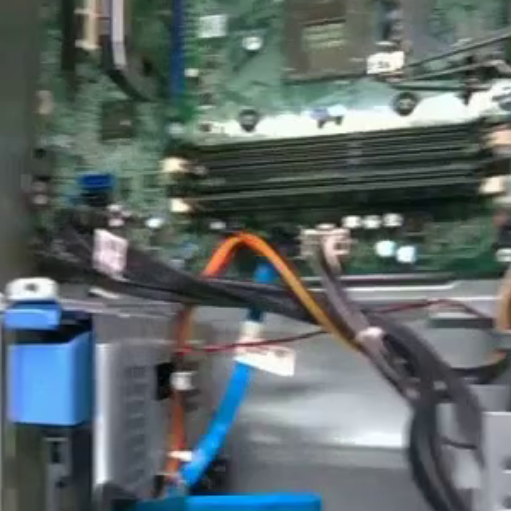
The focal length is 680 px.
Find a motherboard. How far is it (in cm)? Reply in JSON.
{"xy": [257, 72], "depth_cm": 34.1}
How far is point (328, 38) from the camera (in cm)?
33.0
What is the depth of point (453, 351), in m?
0.320
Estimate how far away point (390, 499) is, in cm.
33.7
